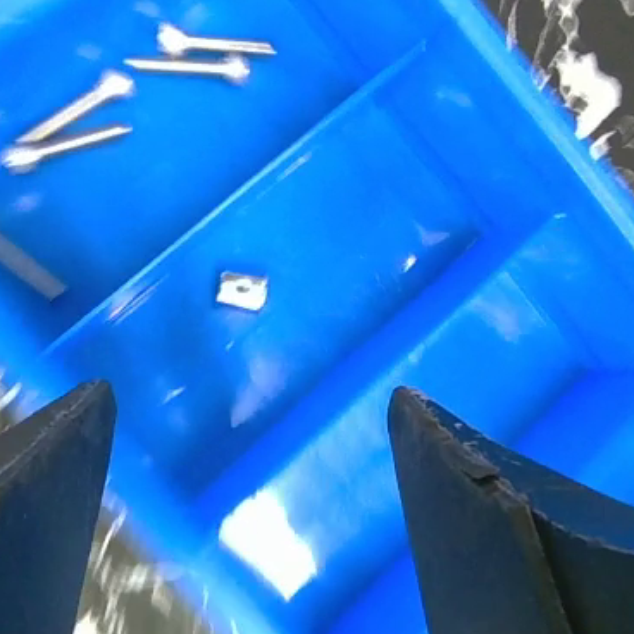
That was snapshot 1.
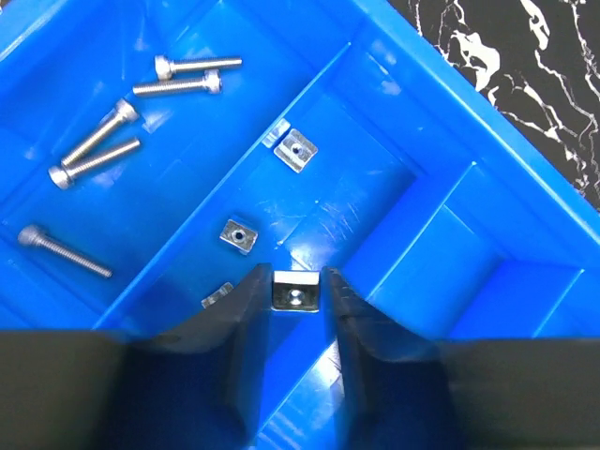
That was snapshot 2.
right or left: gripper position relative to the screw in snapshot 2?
Right.
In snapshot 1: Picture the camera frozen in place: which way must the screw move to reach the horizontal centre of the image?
Right.
